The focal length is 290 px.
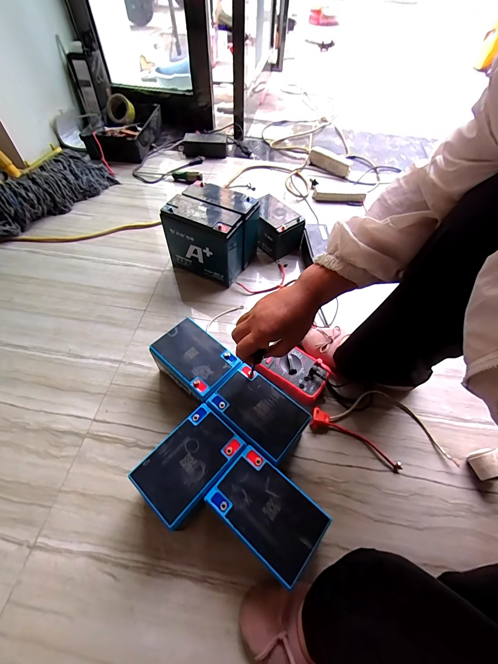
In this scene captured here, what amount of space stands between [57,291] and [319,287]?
0.676 metres

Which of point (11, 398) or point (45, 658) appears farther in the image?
point (11, 398)

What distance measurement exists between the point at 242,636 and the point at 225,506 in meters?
0.167

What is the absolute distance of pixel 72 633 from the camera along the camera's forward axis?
389 millimetres

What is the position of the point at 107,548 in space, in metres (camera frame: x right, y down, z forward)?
(-0.218, 0.334, 0.442)

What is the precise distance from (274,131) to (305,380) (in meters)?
1.120

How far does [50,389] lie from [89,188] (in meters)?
0.689

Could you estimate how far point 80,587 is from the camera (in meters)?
0.416

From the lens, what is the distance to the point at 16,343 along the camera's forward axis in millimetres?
641

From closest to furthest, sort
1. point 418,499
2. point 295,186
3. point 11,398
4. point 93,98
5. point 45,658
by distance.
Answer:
1. point 45,658
2. point 418,499
3. point 11,398
4. point 295,186
5. point 93,98

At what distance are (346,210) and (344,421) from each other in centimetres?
71.4

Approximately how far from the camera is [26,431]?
53.6 cm

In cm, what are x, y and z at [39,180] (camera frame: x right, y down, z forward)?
(-62.4, -45.1, 85.3)

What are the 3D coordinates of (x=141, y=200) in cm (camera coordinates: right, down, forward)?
(-34.8, -42.3, 92.7)

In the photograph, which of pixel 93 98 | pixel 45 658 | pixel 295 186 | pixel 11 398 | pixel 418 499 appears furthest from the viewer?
pixel 93 98

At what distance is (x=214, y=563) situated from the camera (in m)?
0.438

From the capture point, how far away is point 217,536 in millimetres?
459

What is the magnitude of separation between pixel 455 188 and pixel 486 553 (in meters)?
0.536

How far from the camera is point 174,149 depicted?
1100mm

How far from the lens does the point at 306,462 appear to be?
51.9 centimetres

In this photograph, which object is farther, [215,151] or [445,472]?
[215,151]

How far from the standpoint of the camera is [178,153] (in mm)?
1105

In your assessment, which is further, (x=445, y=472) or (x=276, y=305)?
(x=445, y=472)
